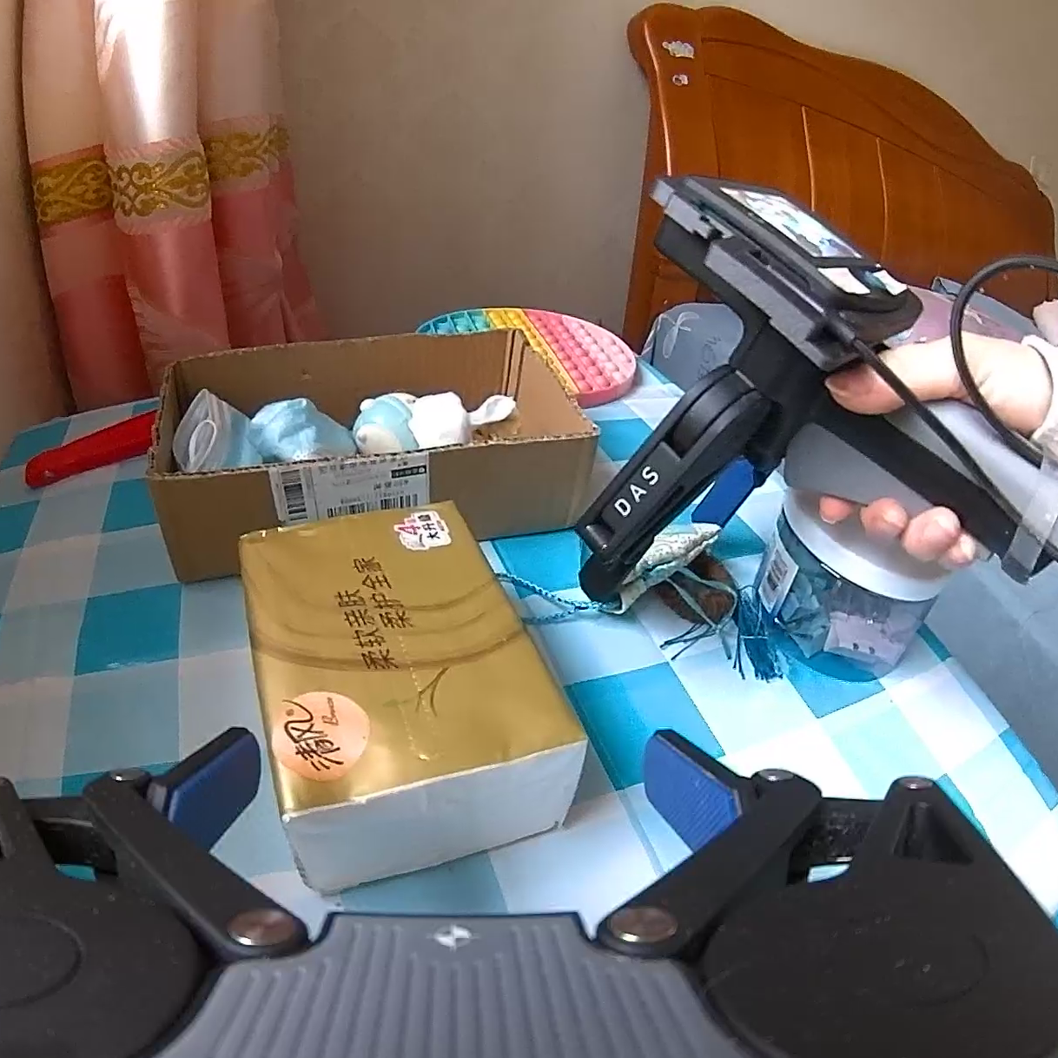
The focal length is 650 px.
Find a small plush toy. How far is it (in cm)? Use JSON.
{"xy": [399, 421], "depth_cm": 36.2}
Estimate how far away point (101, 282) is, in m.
0.507
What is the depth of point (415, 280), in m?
1.117
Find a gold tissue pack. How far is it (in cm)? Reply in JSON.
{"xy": [423, 735], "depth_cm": 18.7}
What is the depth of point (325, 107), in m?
0.850
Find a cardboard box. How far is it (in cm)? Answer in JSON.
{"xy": [525, 479], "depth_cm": 32.8}
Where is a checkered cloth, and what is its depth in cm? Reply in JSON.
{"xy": [70, 660], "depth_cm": 27.7}
